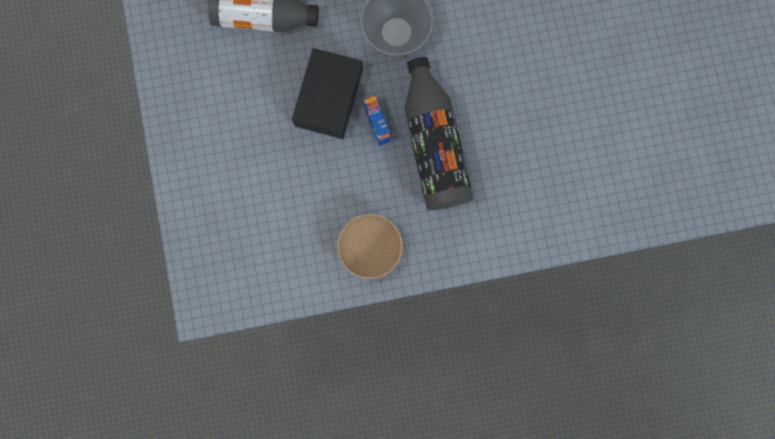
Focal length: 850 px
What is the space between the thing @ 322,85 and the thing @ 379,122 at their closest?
14 mm.
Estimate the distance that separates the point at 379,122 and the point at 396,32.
143 mm.
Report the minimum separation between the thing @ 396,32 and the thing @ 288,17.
63 mm.
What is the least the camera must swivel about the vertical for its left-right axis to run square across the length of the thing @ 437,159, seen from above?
12°.
